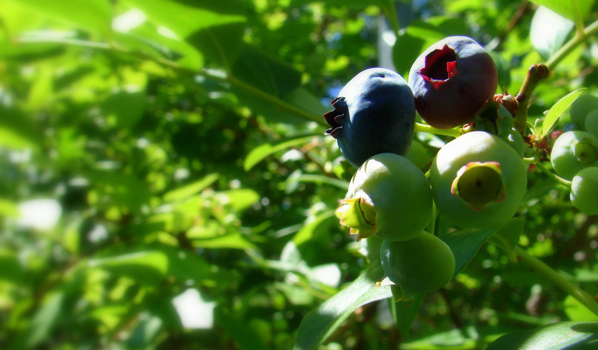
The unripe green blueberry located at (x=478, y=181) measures 1 cm across.
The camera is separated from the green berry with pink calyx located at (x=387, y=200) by 7 cm.
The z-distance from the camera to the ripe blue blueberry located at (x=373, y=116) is 8 cm.
